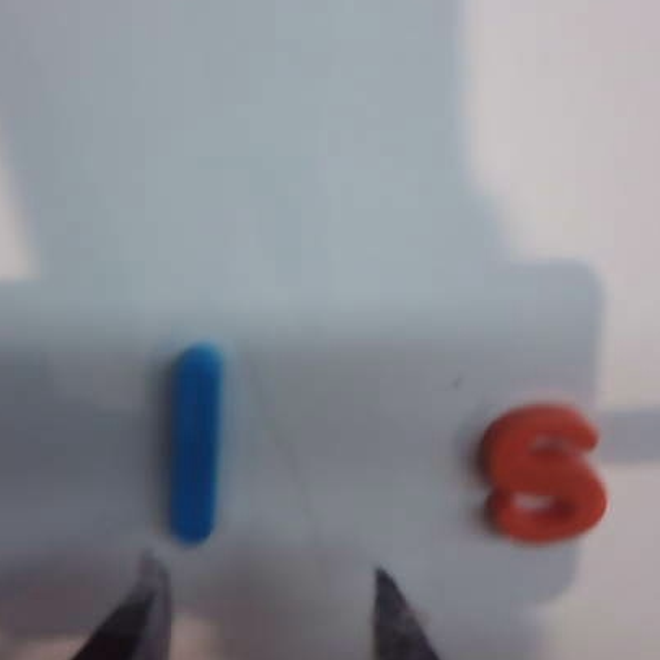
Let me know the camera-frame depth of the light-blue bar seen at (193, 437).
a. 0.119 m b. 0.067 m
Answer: a
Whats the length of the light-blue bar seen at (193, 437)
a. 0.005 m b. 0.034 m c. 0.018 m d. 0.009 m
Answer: b
